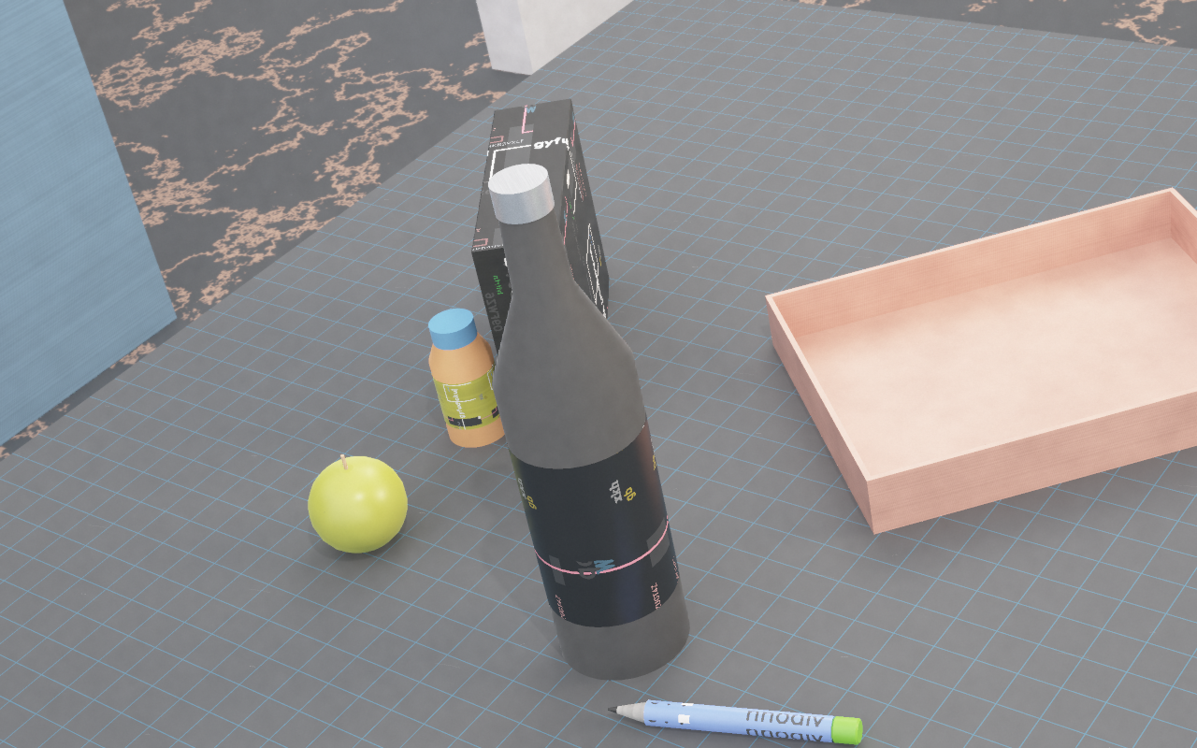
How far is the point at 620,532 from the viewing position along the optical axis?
1.040 m

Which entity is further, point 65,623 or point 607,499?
point 65,623

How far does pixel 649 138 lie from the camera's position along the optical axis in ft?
5.369

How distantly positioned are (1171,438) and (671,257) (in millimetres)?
436

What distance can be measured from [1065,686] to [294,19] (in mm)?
3417

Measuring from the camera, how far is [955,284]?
134.5cm

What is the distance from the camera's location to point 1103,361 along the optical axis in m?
1.254

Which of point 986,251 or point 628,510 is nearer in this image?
point 628,510

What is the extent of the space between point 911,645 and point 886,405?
0.225 metres

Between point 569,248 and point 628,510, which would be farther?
point 569,248

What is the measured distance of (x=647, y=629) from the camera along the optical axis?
1080 millimetres

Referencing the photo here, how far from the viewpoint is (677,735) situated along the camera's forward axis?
105.1 centimetres

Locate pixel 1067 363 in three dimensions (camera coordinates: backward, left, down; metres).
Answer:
(-1.260, -0.302, -0.007)

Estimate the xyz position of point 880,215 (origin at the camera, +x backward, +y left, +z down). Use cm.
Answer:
(-146.3, -21.1, -11.9)

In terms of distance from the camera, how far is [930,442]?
1217mm

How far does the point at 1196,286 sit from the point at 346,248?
662 mm

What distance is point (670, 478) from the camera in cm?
124.1
